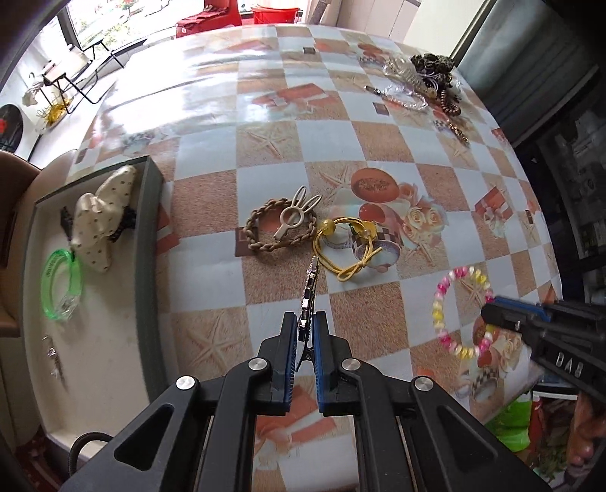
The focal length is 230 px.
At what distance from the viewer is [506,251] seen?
231mm

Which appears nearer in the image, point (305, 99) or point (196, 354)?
point (196, 354)

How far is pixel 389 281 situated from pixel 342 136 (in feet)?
0.540

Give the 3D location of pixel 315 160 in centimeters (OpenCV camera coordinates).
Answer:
(1.0, -10.0, 22.2)

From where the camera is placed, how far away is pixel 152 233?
0.175 m

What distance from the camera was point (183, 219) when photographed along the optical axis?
191 mm

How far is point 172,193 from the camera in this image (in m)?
0.196

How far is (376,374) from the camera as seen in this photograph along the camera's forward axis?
7.4 cm

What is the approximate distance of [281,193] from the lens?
20.9 cm

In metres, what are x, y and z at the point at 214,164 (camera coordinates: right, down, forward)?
(-0.091, -0.094, 0.209)

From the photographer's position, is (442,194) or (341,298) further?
(442,194)

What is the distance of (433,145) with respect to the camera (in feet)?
0.839

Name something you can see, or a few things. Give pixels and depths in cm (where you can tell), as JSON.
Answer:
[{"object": "yellow hair tie", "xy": [341, 246]}, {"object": "tray", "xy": [150, 242], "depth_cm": 17.0}, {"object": "slim star hair clip", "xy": [309, 288]}]

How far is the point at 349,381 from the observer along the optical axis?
2.95 inches

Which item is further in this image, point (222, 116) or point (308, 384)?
point (222, 116)

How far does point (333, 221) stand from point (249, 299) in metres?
0.098

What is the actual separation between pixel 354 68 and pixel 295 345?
1.333 feet

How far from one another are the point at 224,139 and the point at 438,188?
0.250 m
